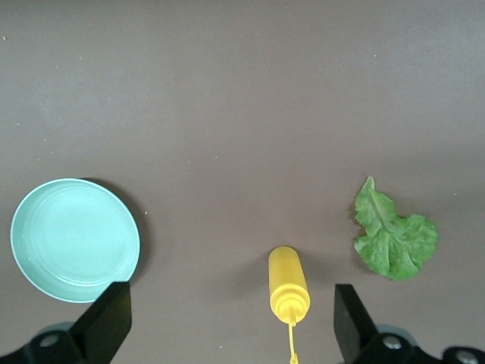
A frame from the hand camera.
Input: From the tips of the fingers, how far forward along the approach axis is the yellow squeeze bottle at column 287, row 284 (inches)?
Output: 9.5
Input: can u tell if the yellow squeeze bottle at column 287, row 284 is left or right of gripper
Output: right
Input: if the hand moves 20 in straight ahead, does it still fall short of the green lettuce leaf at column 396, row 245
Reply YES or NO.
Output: NO
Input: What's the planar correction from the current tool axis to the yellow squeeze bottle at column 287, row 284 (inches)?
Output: right: 1.9, then down: 4.4
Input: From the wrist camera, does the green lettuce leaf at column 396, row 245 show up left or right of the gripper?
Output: right
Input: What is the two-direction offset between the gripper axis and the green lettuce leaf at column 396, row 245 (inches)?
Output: right: 8.9, then down: 4.1
